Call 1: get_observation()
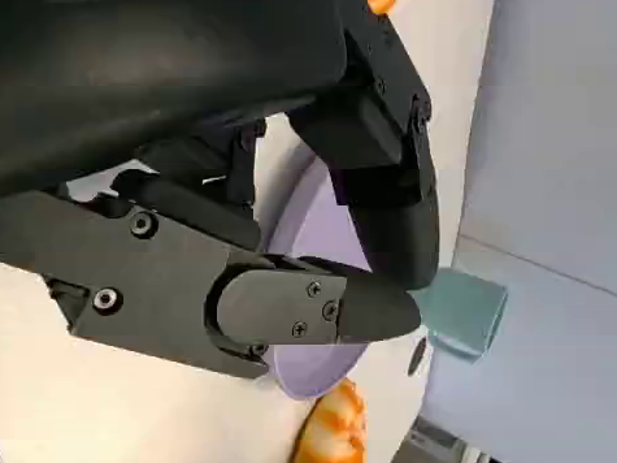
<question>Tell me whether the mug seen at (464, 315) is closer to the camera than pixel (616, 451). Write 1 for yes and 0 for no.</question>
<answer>1</answer>
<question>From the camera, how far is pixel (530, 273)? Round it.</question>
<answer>23 in.</answer>
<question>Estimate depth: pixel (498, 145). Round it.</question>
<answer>22 in.</answer>
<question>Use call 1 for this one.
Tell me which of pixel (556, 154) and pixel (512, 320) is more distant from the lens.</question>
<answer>Pixel (512, 320).</answer>
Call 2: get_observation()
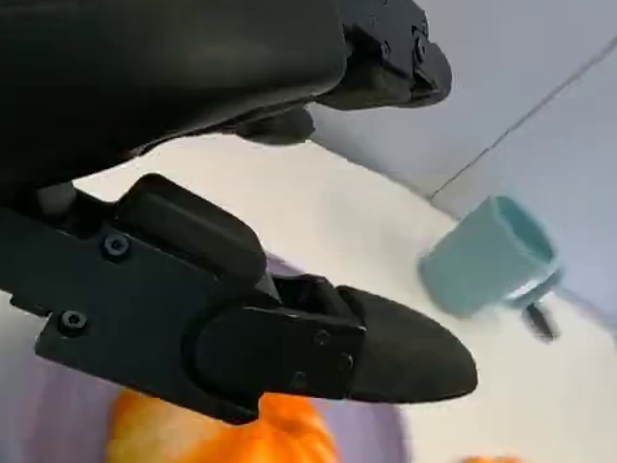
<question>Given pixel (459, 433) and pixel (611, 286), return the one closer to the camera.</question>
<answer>Pixel (459, 433).</answer>
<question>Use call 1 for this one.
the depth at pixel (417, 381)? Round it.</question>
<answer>28 in.</answer>
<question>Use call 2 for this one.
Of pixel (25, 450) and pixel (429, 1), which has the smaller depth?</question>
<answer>Pixel (25, 450).</answer>
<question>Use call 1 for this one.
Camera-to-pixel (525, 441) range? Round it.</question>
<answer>27 in.</answer>
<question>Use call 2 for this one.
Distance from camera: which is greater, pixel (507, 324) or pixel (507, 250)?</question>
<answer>Pixel (507, 324).</answer>
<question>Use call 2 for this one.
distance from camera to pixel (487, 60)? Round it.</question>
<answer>16 in.</answer>
